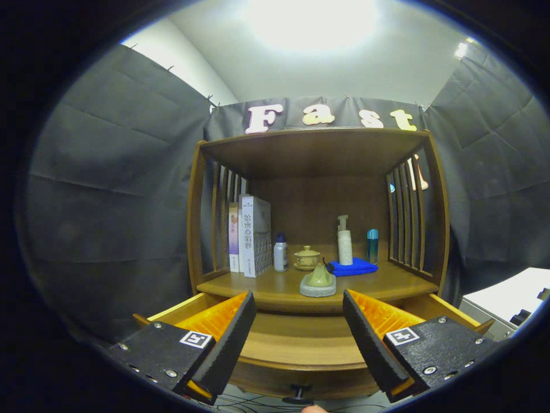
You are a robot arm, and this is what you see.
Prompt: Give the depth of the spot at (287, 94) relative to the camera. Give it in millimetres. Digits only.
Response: 2328

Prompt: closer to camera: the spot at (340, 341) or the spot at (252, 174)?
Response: spot at (340, 341)

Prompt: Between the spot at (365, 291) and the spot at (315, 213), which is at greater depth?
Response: spot at (315, 213)

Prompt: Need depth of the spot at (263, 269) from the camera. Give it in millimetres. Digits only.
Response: 531

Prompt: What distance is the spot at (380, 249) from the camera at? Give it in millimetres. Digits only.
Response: 583

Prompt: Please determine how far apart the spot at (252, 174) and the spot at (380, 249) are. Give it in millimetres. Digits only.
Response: 557

